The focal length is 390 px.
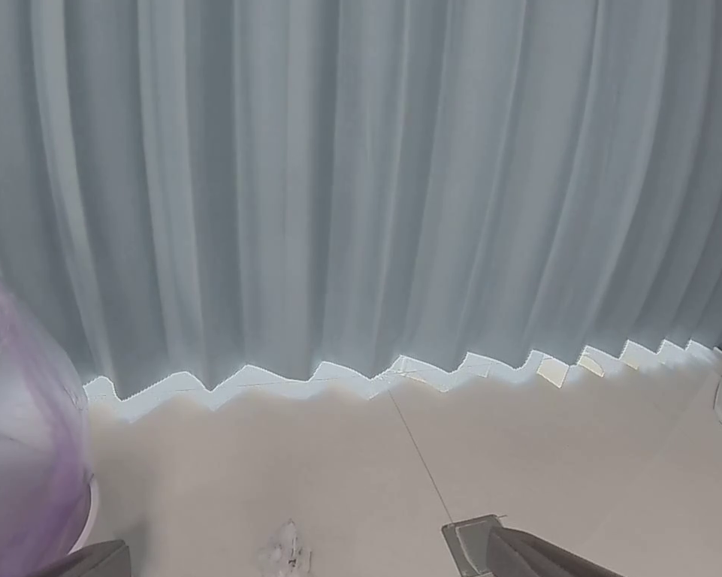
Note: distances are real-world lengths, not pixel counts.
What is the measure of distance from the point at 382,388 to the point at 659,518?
2.315ft

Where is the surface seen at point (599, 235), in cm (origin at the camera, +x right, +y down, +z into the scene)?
(60.5, -14.9, 92.6)

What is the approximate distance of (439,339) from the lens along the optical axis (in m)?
0.98

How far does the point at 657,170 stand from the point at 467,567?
1040 millimetres

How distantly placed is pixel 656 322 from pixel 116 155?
5.076 ft

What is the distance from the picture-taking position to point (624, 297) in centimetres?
104.3

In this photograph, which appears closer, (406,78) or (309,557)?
(309,557)

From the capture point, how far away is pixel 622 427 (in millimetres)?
883

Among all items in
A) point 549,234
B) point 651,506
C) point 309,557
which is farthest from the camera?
point 549,234

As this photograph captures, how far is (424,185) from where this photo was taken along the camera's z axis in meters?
0.82

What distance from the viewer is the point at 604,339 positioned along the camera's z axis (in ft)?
3.60

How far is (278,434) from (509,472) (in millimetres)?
500

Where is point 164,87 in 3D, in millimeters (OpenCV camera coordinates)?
(-341, -375, 622)

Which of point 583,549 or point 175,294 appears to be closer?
point 583,549

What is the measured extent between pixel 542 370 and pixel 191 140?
3.520 ft

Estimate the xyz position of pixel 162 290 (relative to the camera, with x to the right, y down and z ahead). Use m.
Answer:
(-0.437, -0.006, 0.799)

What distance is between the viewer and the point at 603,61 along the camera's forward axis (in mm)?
746

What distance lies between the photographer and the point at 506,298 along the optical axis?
3.169 feet

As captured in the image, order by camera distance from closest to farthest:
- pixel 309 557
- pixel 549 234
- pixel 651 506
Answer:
pixel 309 557 → pixel 651 506 → pixel 549 234

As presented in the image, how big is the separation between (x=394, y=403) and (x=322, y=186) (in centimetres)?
52.0

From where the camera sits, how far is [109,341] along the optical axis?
711mm

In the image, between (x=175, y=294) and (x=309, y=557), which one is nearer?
(x=309, y=557)

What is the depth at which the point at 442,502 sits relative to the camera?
2.142ft
